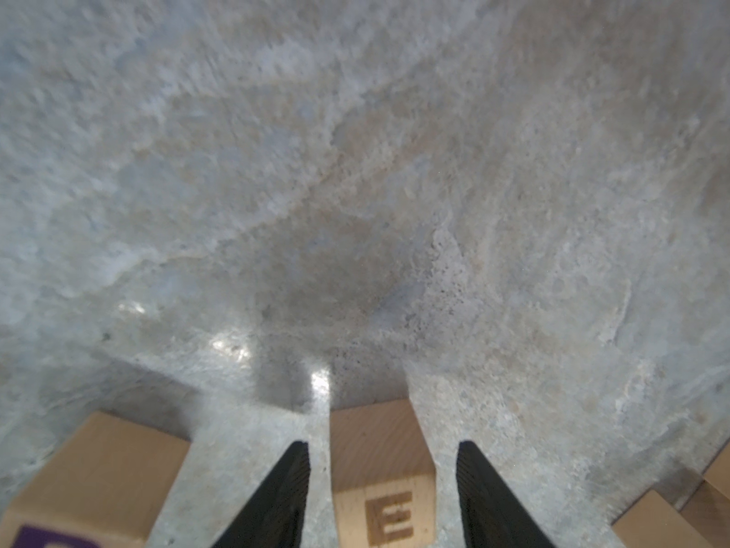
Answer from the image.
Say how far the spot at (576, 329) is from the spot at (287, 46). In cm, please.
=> 12.9 cm
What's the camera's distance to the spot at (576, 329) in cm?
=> 11.3 cm
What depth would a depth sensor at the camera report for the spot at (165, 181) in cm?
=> 8.3 cm
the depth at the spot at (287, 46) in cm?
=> 7.7 cm
